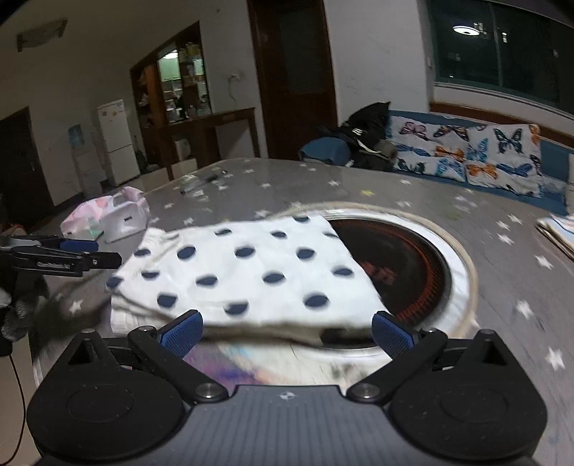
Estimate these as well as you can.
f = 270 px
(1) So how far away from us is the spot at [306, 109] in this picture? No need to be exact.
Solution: 93 in.
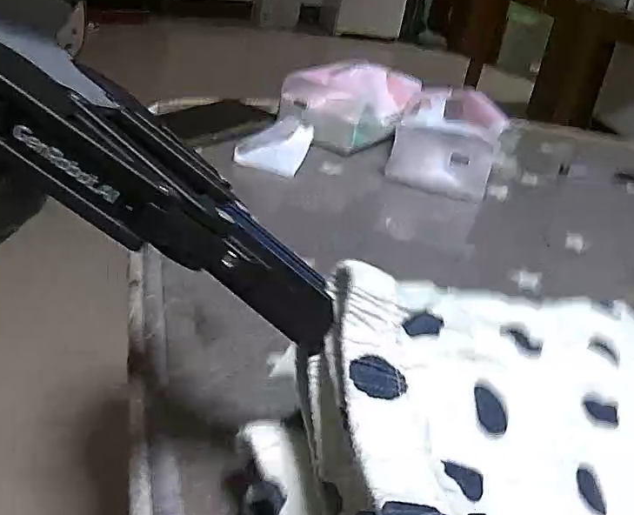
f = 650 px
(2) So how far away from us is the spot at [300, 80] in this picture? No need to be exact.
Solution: 23 in.
